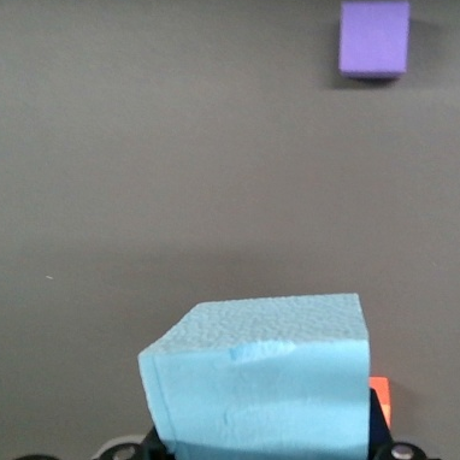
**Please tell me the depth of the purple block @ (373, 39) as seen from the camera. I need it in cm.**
43.3 centimetres.

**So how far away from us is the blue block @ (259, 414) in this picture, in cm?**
12.4 centimetres.

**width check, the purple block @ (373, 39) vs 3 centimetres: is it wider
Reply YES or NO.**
YES.

